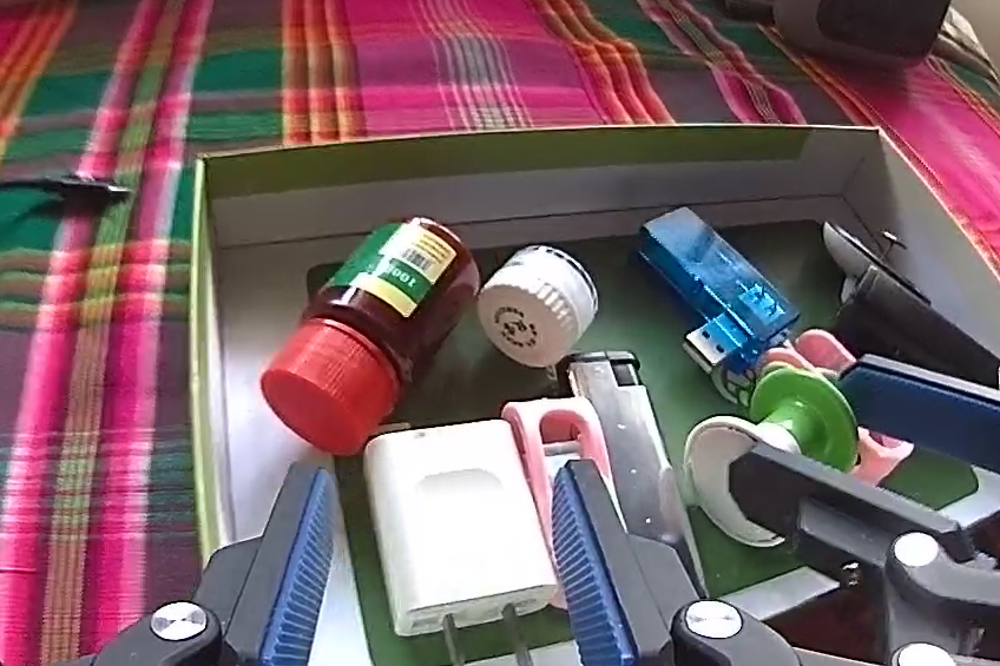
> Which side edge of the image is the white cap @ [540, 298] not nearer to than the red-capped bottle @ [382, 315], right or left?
left
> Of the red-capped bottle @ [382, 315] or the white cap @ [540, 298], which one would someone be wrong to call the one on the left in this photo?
the white cap
